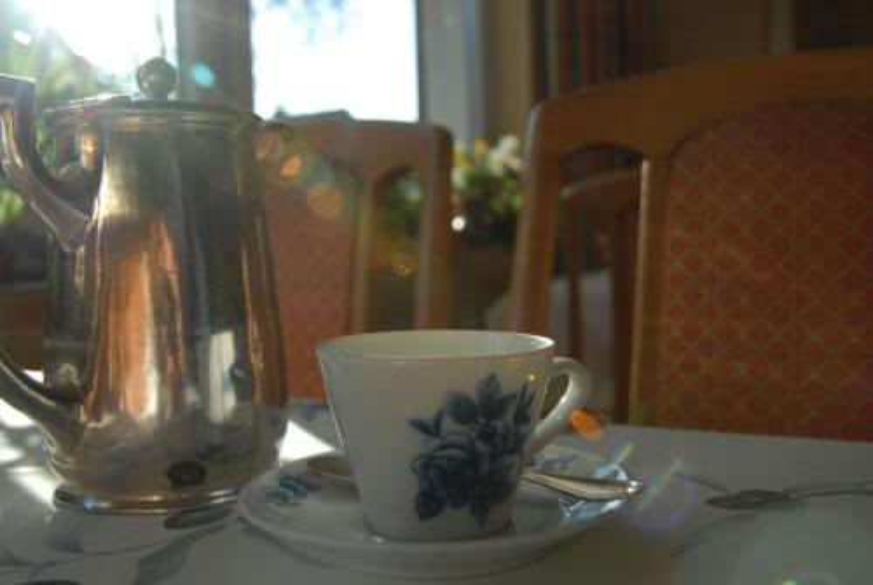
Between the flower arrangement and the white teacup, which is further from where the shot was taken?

the flower arrangement

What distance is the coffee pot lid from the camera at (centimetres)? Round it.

56cm

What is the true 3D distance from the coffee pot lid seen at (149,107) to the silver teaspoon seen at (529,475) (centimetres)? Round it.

22cm

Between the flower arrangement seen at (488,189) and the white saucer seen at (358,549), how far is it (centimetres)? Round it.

221cm

